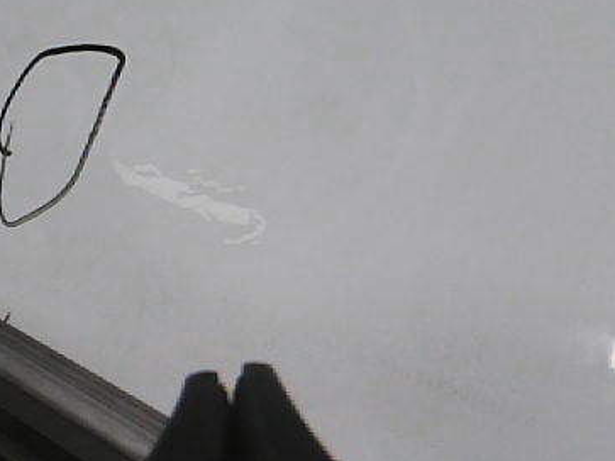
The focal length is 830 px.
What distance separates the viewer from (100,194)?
0.344 m

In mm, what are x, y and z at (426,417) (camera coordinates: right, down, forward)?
(38, 61, 276)

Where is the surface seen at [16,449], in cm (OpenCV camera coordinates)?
(-14.5, 10.9, 40.8)

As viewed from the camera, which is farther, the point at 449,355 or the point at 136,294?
the point at 136,294

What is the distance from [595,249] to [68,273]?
20.5 cm

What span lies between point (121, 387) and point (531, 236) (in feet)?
0.538

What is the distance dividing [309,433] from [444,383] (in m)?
0.190

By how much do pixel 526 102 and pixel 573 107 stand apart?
0.048 feet

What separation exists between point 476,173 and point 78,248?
0.546 ft

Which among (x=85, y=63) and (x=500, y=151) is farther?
(x=85, y=63)

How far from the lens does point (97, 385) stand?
0.325m

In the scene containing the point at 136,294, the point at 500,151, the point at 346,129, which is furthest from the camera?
the point at 136,294

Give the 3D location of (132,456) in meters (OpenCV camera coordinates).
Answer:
(-0.065, 0.084, 0.309)

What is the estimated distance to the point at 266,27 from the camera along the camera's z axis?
325mm

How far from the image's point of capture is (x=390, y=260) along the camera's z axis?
0.951 ft

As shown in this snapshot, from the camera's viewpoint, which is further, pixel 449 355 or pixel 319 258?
pixel 319 258

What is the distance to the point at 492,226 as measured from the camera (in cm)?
27.8

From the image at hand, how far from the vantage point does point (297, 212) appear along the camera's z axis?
307mm

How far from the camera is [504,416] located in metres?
0.267

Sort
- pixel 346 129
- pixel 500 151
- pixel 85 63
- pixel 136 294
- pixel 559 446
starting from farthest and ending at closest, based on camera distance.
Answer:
pixel 85 63 → pixel 136 294 → pixel 346 129 → pixel 500 151 → pixel 559 446

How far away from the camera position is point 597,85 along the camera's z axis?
0.272 meters

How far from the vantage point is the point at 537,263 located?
0.270 meters

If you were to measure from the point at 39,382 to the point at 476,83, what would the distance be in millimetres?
204
